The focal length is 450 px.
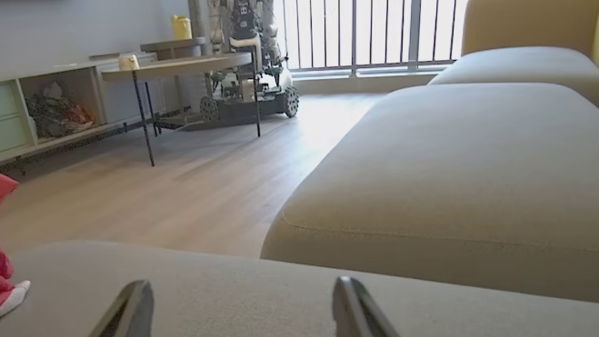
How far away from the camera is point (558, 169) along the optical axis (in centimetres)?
66.5

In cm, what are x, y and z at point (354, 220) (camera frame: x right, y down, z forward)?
(6.9, 6.6, 57.7)

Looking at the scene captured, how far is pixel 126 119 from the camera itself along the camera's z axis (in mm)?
2516

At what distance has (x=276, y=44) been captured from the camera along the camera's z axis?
8.994 feet

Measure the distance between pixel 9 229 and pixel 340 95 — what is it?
2344 mm

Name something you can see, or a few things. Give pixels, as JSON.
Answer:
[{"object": "side table", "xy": [179, 69]}]

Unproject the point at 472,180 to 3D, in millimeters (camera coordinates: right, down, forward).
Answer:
(228, 18, 642)

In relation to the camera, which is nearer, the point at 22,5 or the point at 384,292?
the point at 384,292

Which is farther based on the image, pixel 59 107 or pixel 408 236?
pixel 59 107

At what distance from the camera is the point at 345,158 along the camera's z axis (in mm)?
795

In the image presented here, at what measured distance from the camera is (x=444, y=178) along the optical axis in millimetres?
655

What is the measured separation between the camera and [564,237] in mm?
506

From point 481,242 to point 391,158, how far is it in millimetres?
265

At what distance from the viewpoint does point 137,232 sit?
53.40 inches

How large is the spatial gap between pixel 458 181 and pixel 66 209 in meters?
1.460

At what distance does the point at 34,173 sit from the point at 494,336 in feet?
7.726

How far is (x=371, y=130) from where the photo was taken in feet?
3.235
